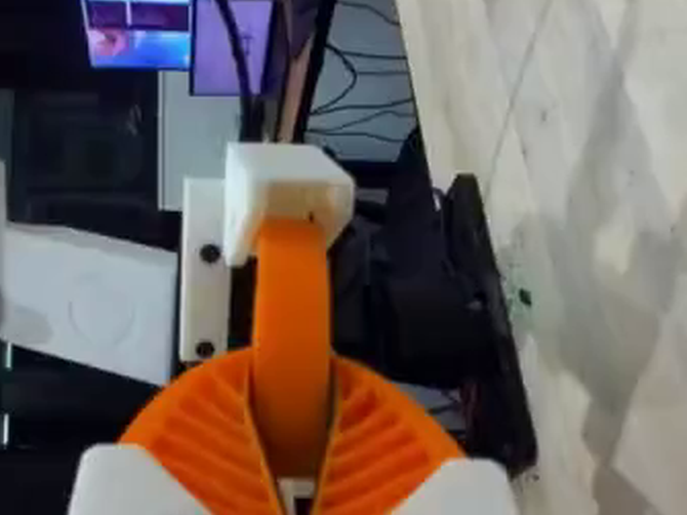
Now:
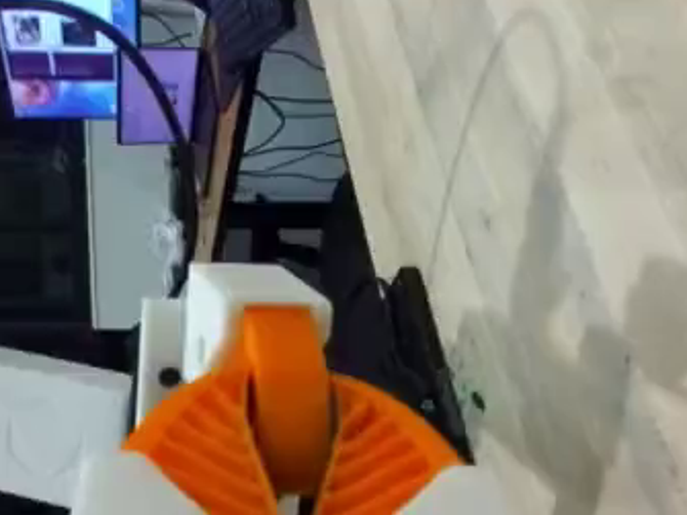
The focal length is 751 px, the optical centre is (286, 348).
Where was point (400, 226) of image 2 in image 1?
[459, 134]
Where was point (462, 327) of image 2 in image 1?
[515, 230]
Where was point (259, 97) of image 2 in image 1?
[331, 50]
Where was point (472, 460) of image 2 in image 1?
[518, 364]
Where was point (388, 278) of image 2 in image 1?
[444, 187]
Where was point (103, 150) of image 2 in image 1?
[175, 101]
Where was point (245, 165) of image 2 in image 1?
[314, 120]
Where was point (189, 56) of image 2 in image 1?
[263, 5]
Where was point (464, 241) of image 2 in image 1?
[522, 144]
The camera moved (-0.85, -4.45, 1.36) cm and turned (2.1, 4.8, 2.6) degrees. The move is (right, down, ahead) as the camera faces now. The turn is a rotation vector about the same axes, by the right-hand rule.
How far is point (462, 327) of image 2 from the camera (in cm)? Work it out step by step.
In image 1: (515, 230)
Lens distortion: small
Without the rotation = (515, 230) rotated by (-2.1, -4.8, -2.6) degrees = (442, 252)
Shift in y = 252 - 327 = -75 px
Pixels from centre = 252 - 348 = -96 px
Depth = (focal length * move down - pixels from centre * move ahead) / shift = (751 * (-4.45) - (-96) * 1.36) / (-75) = (-3341.95 - (-130.56)) / (-75) = -3211.39 / (-75) = 42.8 cm
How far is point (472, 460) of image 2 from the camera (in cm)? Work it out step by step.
In image 1: (518, 364)
Lens distortion: small
Without the rotation = (518, 364) rotated by (-2.1, -4.8, -2.6) degrees = (452, 382)
Shift in y = 382 - 460 = -78 px
Pixels from centre = 382 - 348 = 34 px
Depth = (focal length * move down - pixels from centre * move ahead) / shift = (751 * (-4.45) - 34 * 1.36) / (-78) = (-3341.95 - 46.24) / (-78) = -3388.19 / (-78) = 43.4 cm
